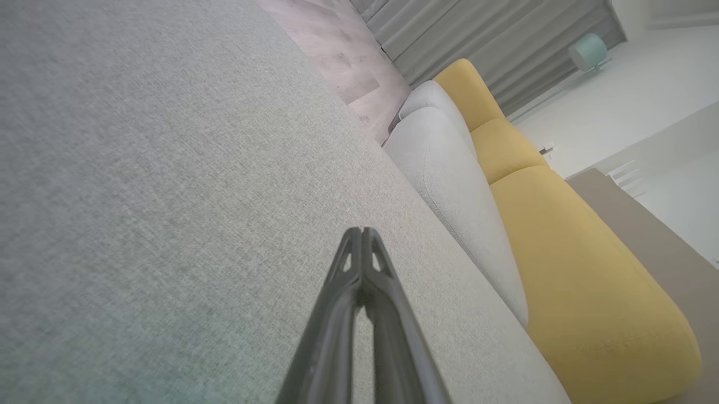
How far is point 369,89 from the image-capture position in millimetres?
1917

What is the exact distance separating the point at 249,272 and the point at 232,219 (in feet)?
0.099

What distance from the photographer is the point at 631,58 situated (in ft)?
7.716

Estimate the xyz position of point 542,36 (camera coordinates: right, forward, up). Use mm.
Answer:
(1988, 2876, 1932)

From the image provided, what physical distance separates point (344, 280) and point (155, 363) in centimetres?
8.2

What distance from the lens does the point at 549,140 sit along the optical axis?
223.1cm

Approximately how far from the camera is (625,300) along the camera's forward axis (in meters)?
0.693

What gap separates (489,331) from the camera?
33.0cm

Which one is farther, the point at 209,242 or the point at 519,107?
the point at 519,107

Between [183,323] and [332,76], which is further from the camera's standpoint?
[332,76]

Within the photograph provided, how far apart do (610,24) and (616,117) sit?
1774mm

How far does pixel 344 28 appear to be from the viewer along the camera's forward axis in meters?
2.208

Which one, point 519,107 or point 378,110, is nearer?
point 378,110

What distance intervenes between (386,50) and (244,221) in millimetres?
3693

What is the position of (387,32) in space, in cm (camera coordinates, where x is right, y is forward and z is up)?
(32.7, 315.4, 211.2)

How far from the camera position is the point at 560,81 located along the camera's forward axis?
3.048 m

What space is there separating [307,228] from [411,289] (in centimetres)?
11.3

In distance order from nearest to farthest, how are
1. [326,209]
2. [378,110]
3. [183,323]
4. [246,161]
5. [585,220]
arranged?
[183,323] < [246,161] < [326,209] < [585,220] < [378,110]

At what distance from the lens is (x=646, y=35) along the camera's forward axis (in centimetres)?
251.8

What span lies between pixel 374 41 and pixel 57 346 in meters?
3.525

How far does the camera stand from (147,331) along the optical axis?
0.331ft

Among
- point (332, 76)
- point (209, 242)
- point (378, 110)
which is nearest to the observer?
point (209, 242)

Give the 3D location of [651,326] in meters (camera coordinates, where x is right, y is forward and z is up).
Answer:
(0.710, 0.627, -0.274)
